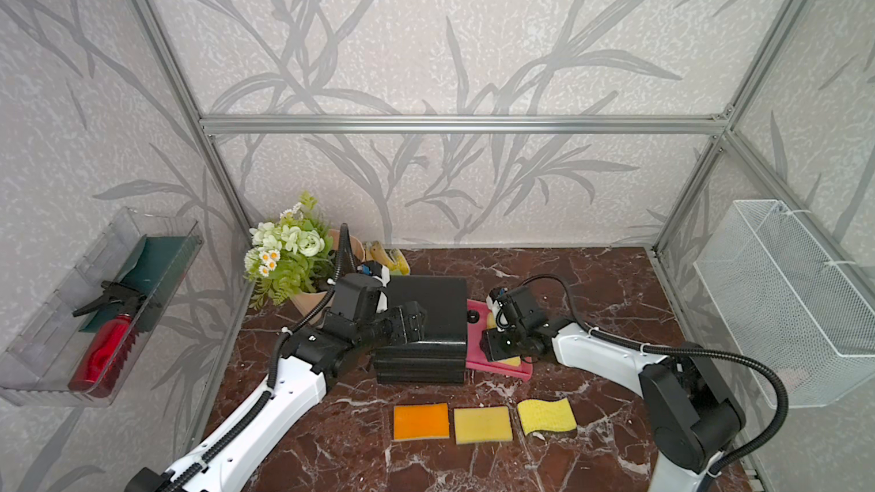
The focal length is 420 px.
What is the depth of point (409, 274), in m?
1.163
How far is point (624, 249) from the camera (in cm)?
123.6
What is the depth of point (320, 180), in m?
1.098
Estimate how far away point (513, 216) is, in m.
1.200
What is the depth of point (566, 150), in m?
1.045
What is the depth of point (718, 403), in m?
0.505
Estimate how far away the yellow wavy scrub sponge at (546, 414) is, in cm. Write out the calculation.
Edges: (521, 417), (572, 412)
True size ≈ 11.0 cm
Size in the image = √((572 − 521)² + (417 − 412)²) = 51 px
Distance = focal length × true size ÷ size in the image = 420 × 11.0 ÷ 51 = 90.6 cm
